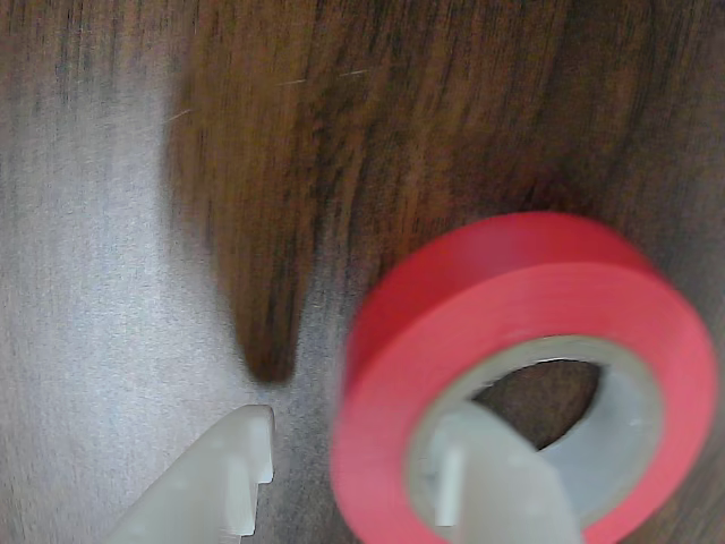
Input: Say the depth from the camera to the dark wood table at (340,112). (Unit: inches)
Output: 4.4 inches.
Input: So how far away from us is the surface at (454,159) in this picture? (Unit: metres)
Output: 0.115 metres.
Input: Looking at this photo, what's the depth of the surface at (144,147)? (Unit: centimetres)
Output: 10.9 centimetres.
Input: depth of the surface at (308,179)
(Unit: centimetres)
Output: 11.5 centimetres.
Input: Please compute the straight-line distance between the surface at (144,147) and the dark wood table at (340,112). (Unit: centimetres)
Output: 4.6 centimetres.
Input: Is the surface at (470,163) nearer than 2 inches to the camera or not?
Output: No.
